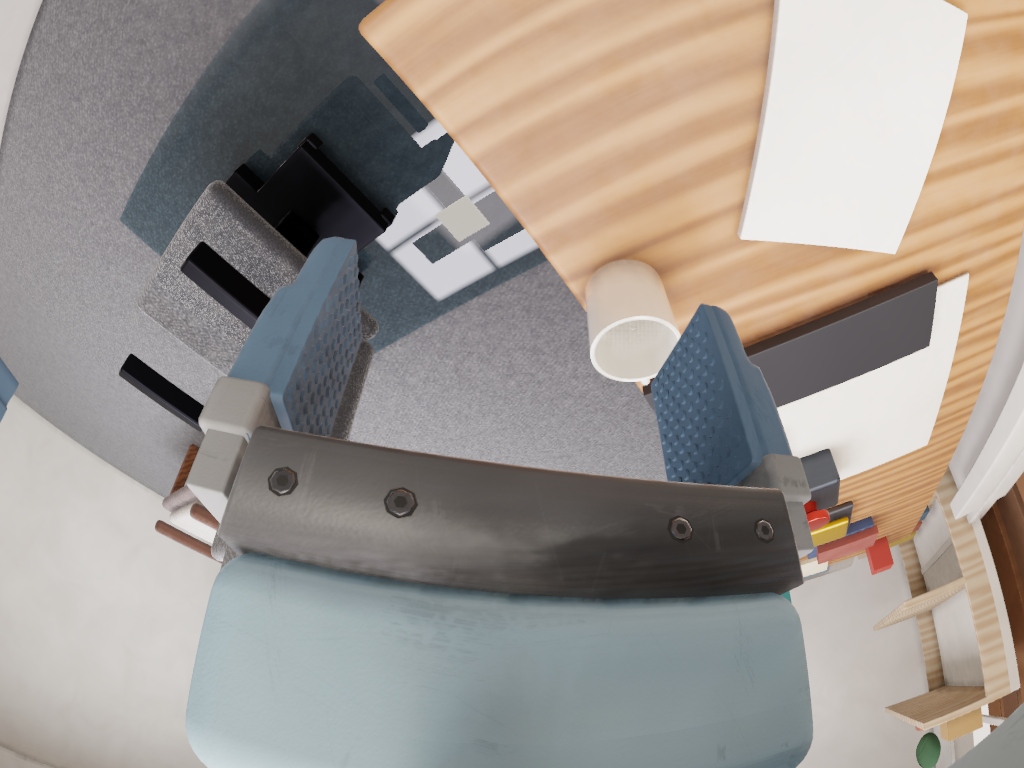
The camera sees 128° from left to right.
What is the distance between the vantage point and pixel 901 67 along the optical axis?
23.5 cm

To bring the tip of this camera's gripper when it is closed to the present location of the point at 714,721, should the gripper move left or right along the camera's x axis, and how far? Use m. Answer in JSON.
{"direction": "right", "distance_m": 0.025}

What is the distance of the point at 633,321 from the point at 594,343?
0.112 meters

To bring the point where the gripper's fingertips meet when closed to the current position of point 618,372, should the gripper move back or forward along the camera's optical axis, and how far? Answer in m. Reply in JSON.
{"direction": "forward", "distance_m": 0.331}

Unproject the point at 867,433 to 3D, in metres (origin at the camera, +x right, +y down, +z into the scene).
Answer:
(0.667, 0.093, 0.677)

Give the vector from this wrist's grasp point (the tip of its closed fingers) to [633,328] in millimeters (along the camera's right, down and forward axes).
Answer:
(133, -43, 369)

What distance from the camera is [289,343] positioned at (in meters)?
0.084

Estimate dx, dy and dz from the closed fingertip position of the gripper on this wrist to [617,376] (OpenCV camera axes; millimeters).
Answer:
(104, 11, 327)

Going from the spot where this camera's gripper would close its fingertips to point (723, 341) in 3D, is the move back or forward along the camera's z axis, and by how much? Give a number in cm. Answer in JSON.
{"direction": "back", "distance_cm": 1.8}

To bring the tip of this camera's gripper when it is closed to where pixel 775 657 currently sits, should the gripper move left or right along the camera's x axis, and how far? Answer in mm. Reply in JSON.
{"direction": "right", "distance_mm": 37}

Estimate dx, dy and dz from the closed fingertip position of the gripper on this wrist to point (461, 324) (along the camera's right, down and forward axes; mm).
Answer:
(-178, -187, 1438)

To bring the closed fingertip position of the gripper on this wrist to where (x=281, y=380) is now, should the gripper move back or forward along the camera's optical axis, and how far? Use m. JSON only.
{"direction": "back", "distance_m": 0.051}

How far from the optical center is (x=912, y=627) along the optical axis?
1.786 m

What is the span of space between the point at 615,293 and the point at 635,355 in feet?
0.276

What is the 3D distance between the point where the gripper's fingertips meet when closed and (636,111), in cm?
31.3

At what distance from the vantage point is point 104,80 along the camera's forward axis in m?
0.773

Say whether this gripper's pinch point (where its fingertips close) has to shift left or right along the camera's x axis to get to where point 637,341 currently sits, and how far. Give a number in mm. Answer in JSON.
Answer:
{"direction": "right", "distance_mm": 134}

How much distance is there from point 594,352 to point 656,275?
0.365ft

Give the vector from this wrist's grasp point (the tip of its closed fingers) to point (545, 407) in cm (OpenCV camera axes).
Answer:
(13.7, 11.7, 178.2)

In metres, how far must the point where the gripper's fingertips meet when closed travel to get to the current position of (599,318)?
0.304
